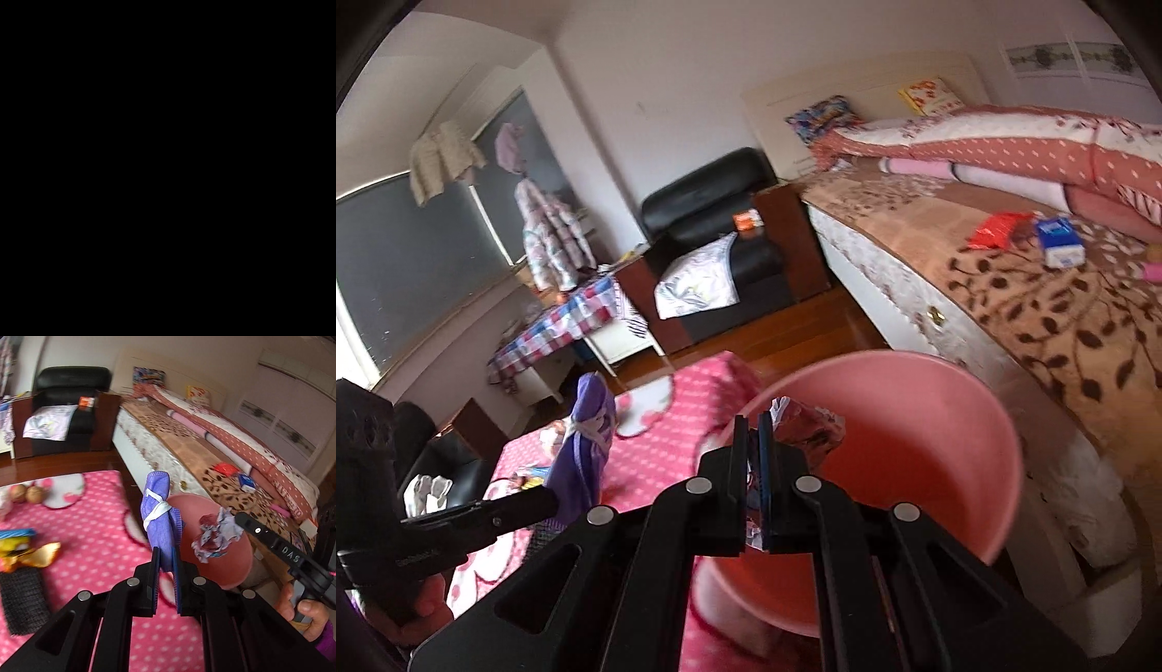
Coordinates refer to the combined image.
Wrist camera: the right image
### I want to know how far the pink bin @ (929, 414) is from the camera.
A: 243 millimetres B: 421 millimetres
A

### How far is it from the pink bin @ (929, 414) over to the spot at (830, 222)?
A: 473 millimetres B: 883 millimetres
B

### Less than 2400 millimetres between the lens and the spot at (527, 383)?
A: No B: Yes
B

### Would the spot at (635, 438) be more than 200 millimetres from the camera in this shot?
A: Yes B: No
A

